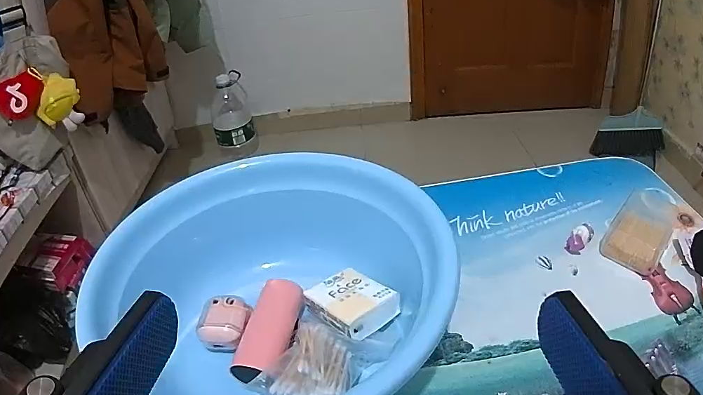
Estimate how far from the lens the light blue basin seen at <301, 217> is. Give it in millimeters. 373 millimeters
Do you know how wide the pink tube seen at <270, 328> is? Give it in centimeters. 3 centimeters
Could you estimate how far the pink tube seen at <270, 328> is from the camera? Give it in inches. 12 inches
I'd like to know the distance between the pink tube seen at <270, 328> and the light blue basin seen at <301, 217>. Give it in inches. 4 inches
